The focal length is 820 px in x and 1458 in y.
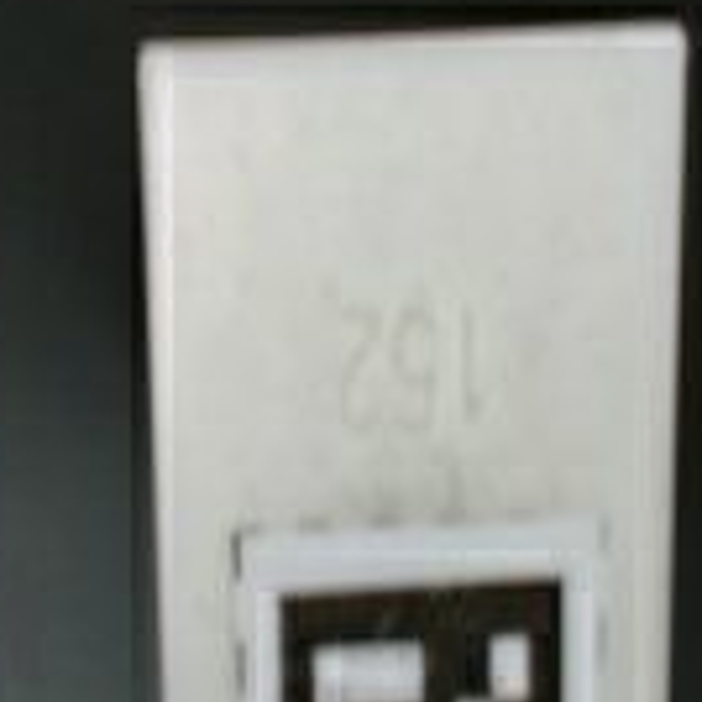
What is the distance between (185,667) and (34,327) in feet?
0.18

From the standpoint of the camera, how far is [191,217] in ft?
0.19

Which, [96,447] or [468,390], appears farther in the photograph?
[96,447]

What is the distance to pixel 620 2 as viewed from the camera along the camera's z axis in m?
0.10

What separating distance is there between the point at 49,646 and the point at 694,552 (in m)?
0.09

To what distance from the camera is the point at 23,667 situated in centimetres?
10.9

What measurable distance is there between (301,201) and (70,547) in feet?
0.21

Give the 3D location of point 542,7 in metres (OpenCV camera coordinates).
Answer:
(0.024, -0.024, 0.104)

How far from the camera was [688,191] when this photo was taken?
10.9 centimetres

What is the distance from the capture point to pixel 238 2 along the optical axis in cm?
10.1

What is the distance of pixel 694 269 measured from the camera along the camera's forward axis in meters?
0.11

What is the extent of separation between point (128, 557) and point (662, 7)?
79 mm

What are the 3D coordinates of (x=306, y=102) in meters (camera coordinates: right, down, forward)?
(-0.003, -0.010, 0.058)

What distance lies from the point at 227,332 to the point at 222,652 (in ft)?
0.04

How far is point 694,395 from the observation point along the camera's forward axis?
0.369ft

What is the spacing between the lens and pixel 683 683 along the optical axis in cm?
11.8

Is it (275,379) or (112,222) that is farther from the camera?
(112,222)

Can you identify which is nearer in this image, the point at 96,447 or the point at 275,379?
the point at 275,379

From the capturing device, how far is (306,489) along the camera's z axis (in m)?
0.06

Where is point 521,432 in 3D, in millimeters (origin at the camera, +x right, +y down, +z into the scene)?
(12, 3, 59)
